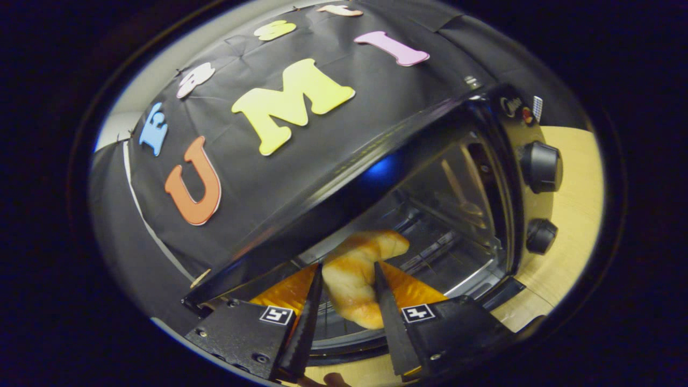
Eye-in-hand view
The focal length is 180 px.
distance from point (208, 188) to the golden croissant at pixel (357, 271) (cm) = 58.1
which farther point (265, 310) vs point (218, 121) = point (218, 121)
closer one (the golden croissant at pixel (357, 271), point (252, 117)) = golden croissant at pixel (357, 271)
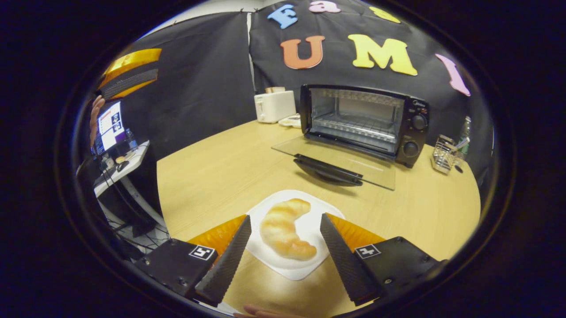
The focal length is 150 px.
distance from the oven at pixel (360, 121) to the tabletop at pixel (212, 176) (cm) = 56.4
which farther the toaster at pixel (274, 105) vs the oven at pixel (360, 121) = toaster
closer one (the croissant at pixel (283, 228), the tabletop at pixel (212, 176)) = croissant
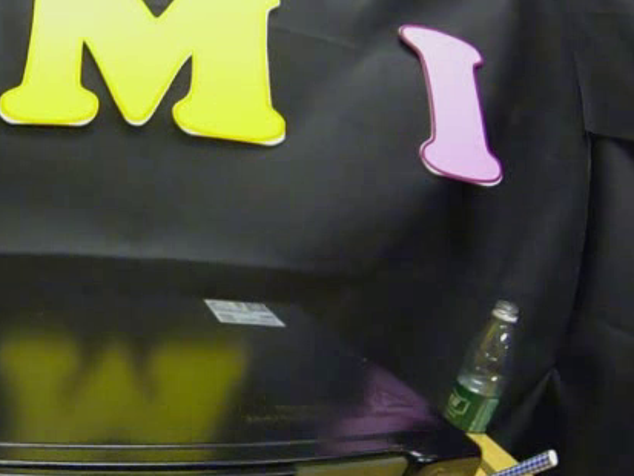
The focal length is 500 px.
distance from the oven at pixel (94, 467) to point (447, 338) (cm) = 65.2
which farther point (278, 363) vs the oven at pixel (94, 467) = point (278, 363)
closer one (point (45, 252), point (447, 338)) = point (45, 252)
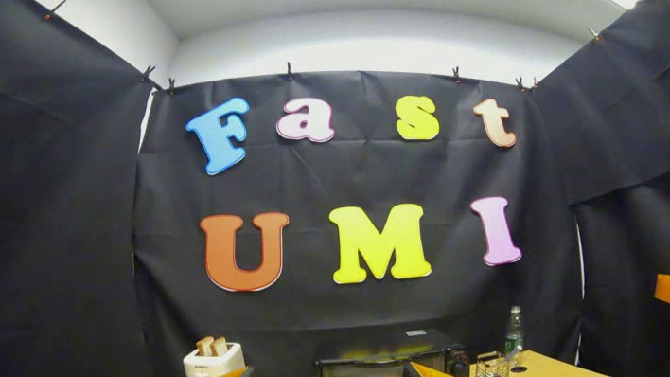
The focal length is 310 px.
distance from the black electric oven at pixel (387, 375) to the white toaster at pixel (213, 361) (cm) = 38.1
which farther the white toaster at pixel (213, 361) vs the bottle at pixel (514, 335) = bottle
closer one (point (445, 206), the black electric oven at pixel (387, 375)) = black electric oven at pixel (387, 375)
